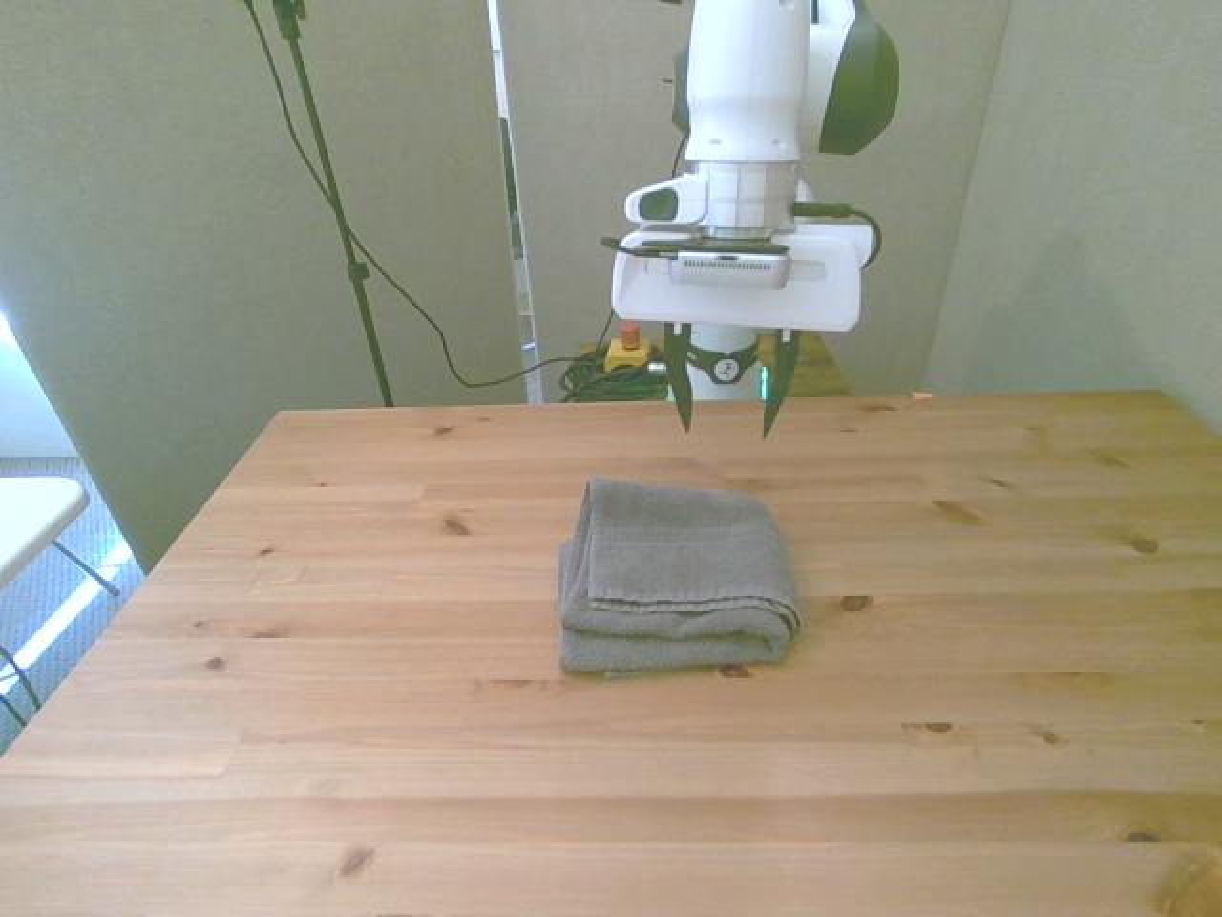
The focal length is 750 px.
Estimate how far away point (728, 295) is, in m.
0.599
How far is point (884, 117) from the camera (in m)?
0.598
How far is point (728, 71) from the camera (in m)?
0.512
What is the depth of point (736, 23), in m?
0.500
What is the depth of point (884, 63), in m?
0.574
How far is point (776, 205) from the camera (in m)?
0.549
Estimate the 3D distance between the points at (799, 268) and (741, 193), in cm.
7.9
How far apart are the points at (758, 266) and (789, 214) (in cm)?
4.5
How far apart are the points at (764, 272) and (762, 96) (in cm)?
12.8
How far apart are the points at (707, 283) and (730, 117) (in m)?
0.124
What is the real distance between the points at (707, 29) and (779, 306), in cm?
20.4
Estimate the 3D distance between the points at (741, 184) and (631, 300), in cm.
13.0
